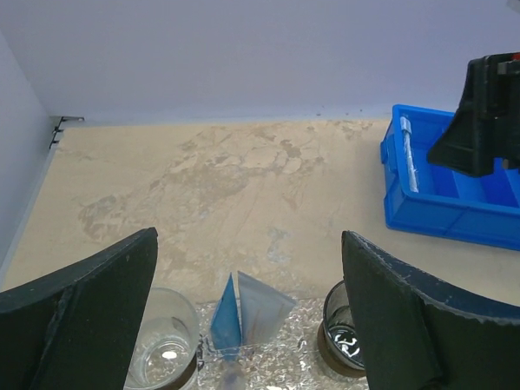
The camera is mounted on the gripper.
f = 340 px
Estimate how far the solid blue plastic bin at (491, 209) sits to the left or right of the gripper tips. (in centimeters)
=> 29.7 centimeters right.
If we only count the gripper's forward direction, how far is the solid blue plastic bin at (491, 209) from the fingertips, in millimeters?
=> Around 178 millimeters.
